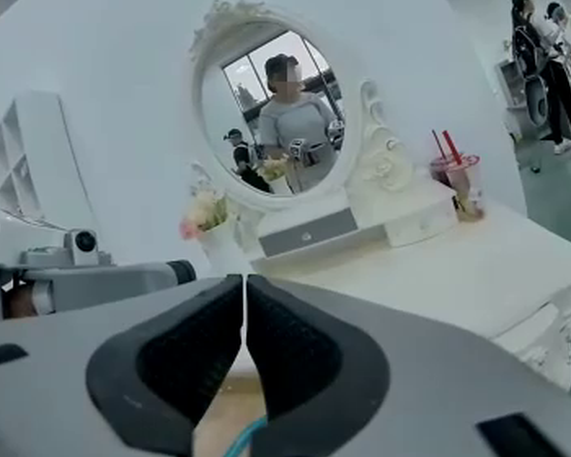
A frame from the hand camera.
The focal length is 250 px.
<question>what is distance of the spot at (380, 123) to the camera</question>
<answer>Around 61.6 cm.</answer>
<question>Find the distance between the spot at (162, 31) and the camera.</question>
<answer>Around 64.4 cm.</answer>
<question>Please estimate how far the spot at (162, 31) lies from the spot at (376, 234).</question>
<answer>Around 101.1 cm.</answer>
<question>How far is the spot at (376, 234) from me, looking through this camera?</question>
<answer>Around 67.5 cm.</answer>
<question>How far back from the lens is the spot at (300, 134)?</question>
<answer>Around 74.5 cm.</answer>
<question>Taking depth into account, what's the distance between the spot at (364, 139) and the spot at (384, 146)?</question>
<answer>Around 5.7 cm.</answer>
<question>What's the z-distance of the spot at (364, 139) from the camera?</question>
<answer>Around 63.8 cm.</answer>
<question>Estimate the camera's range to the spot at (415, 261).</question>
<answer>Around 54.4 cm.</answer>
